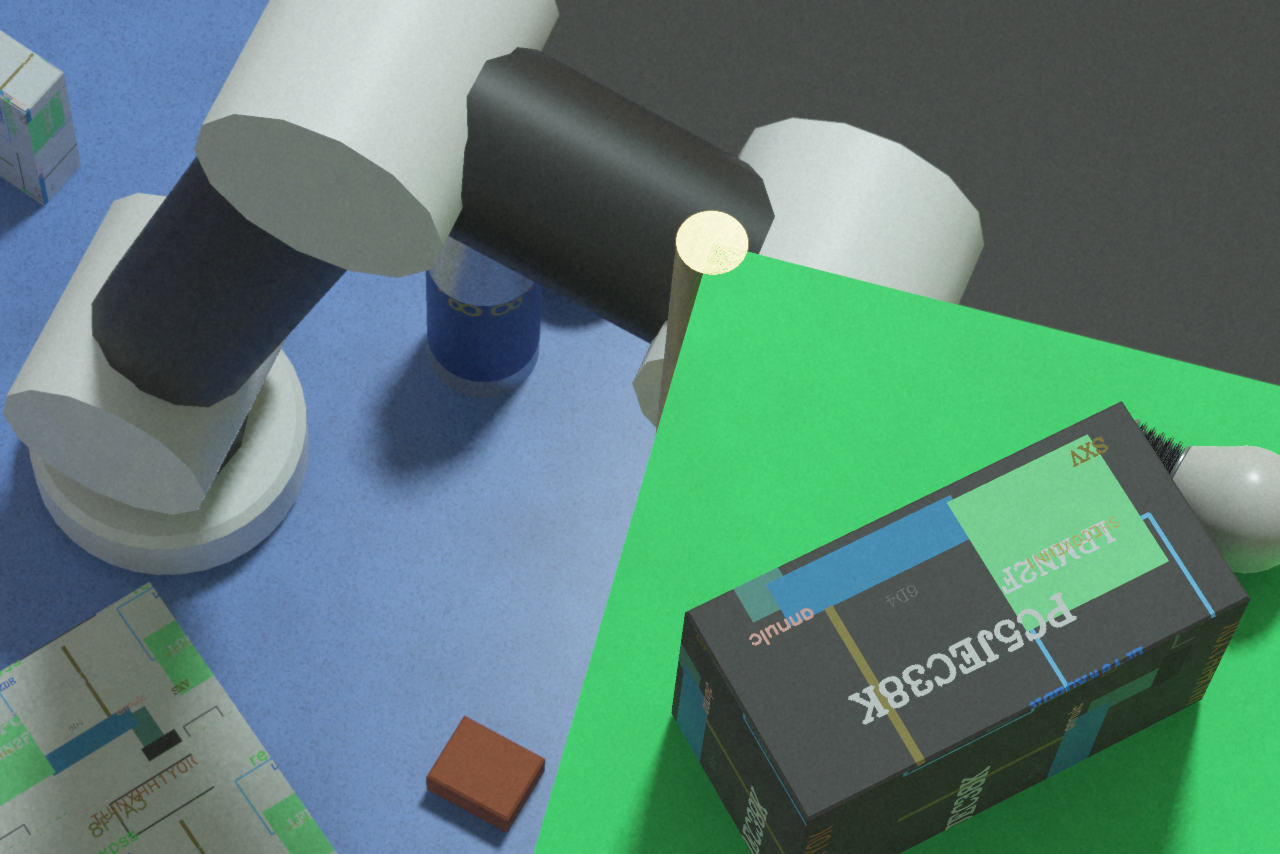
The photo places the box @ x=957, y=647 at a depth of 0.9 metres.
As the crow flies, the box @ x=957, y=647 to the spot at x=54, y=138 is 0.8 metres.
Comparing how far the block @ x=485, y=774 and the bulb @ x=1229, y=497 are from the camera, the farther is the block.
